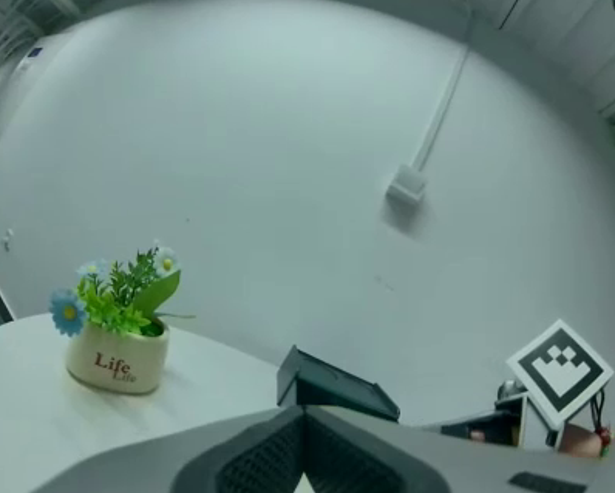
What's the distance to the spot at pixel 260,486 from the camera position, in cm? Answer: About 5 cm
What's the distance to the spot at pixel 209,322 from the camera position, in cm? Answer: About 58 cm
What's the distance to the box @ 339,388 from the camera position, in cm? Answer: About 39 cm
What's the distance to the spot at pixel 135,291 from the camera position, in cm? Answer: About 22 cm
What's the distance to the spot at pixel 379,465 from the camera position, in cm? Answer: About 5 cm
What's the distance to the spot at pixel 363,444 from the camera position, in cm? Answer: About 6 cm
